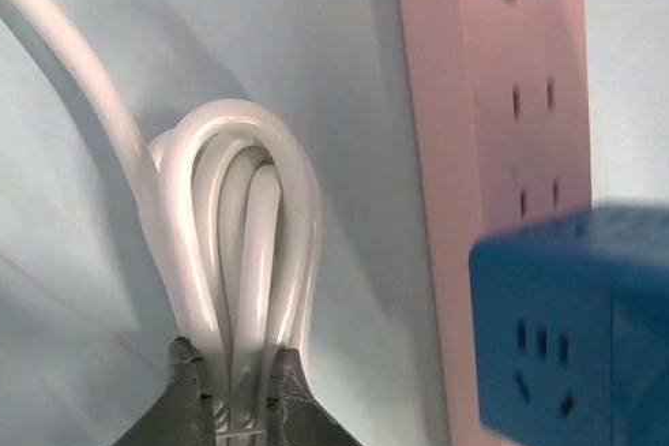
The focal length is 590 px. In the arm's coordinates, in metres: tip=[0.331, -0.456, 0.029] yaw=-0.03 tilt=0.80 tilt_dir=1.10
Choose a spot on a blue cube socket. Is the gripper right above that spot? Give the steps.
Blue cube socket: at (649, 307)
Where the gripper would land: (226, 347)
Gap right in the picture ≈ 0.061 m
Gap up in the picture ≈ 0.020 m
Picture right, in the arm's axes = (cos(yaw), sin(yaw)) = (cos(-0.03), sin(-0.03)) = (1.000, -0.030)
Picture up, in the arm's axes = (-sin(yaw), cos(yaw)) = (0.030, 1.000)
Move = gap right * picture right + gap up * picture up = 0.061 * (1.000, -0.030) + 0.020 * (0.030, 1.000) = (0.062, 0.018) m
Goal = tip + move = (0.331, -0.456) + (0.062, 0.018) = (0.393, -0.438) m
Length of the move = sqrt(0.062^2 + 0.018^2) = 0.065 m
Lined up (within 0.02 m)? 0.065 >= 0.02, so no
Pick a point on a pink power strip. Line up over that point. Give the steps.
Pink power strip: at (493, 14)
Where the gripper would land: (226, 347)
Gap right in the picture ≈ 0.064 m
Gap up in the picture ≈ 0.088 m
Picture right, in the arm's axes = (cos(yaw), sin(yaw)) = (cos(-0.03), sin(-0.03)) = (1.000, -0.030)
Picture up, in the arm's axes = (-sin(yaw), cos(yaw)) = (0.030, 1.000)
Move = gap right * picture right + gap up * picture up = 0.064 * (1.000, -0.030) + 0.088 * (0.030, 1.000) = (0.067, 0.086) m
Goal = tip + move = (0.331, -0.456) + (0.067, 0.086) = (0.398, -0.370) m
Length of the move = sqrt(0.067^2 + 0.086^2) = 0.109 m
Lined up before moving (within 0.02 m)? 0.109 >= 0.02, so no
